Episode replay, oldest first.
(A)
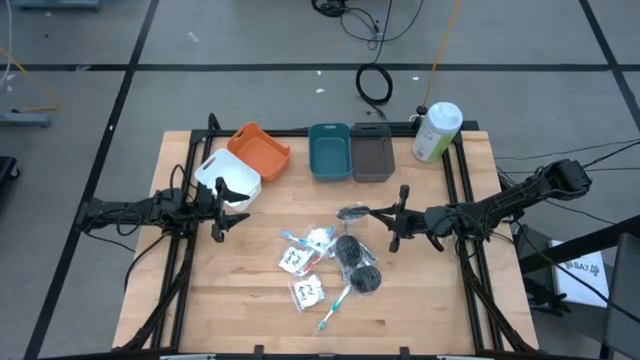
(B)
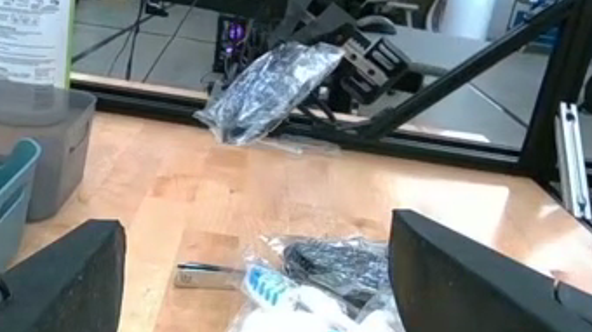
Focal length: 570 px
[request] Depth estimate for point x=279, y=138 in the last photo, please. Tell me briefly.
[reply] About 75.1 centimeters from the camera.
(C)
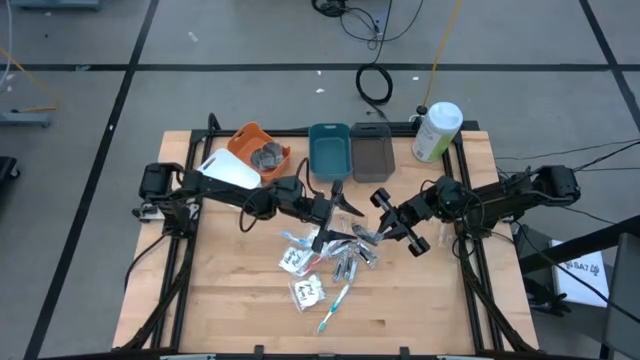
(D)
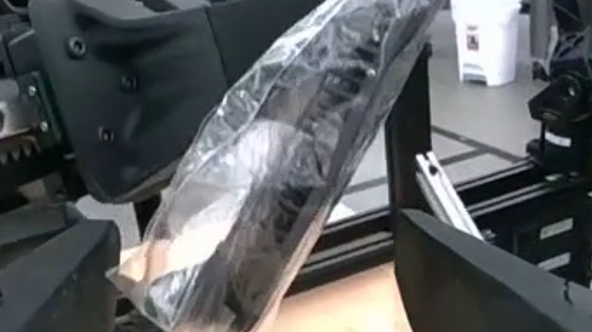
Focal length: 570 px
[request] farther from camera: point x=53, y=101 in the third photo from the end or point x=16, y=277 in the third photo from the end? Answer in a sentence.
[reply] That would be point x=53, y=101 in the third photo from the end.
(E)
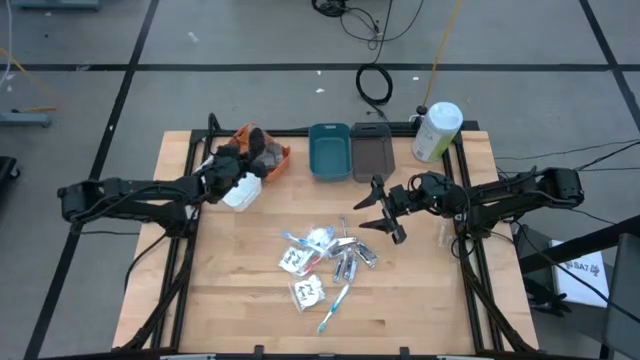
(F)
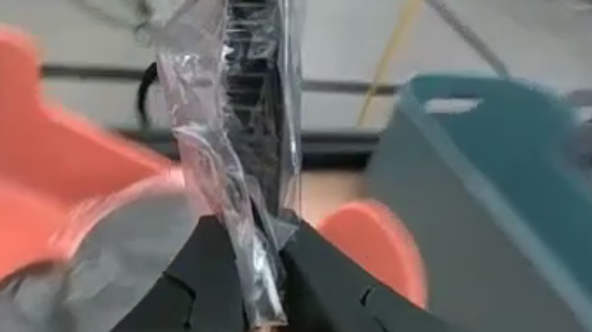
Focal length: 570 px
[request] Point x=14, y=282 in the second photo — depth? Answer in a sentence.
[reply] Point x=14, y=282 in the second photo sits about 6.9 centimeters away.
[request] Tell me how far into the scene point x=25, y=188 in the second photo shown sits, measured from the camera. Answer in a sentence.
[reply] I'd estimate 37.4 centimeters.
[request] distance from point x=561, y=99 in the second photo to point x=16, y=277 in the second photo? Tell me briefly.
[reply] ~78.1 centimeters
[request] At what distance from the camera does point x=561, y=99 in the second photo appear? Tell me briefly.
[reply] About 75.6 centimeters.
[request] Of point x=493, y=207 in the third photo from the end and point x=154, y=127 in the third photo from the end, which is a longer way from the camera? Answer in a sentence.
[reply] It would be point x=493, y=207 in the third photo from the end.
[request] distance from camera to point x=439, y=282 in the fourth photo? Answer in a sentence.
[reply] It's 9.4 centimeters away.
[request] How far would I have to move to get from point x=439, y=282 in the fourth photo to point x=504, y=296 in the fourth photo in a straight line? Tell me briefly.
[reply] roughly 1.6 centimeters
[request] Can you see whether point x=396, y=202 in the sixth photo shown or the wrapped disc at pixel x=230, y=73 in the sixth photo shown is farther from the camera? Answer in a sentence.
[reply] I think point x=396, y=202 in the sixth photo shown.
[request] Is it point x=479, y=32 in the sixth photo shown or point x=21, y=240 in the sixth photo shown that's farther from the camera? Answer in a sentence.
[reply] Point x=479, y=32 in the sixth photo shown lies farther out.
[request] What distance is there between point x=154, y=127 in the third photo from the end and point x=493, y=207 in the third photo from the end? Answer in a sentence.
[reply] They're about 54.4 centimeters apart.
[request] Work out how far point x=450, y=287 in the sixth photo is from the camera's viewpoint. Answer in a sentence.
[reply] Its depth is about 29.7 centimeters.
